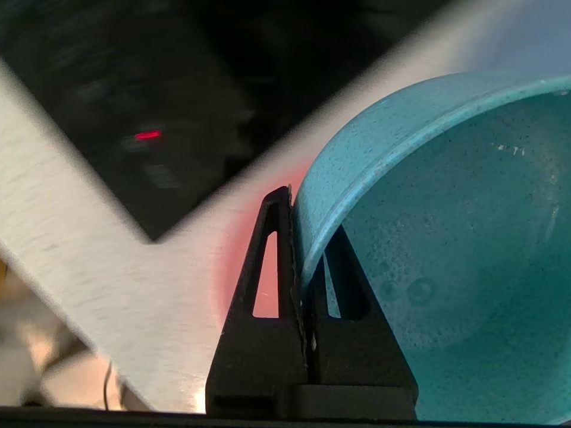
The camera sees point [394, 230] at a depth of 178 millimeters.
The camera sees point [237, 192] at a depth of 301 millimeters.
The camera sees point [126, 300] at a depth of 314 millimeters.
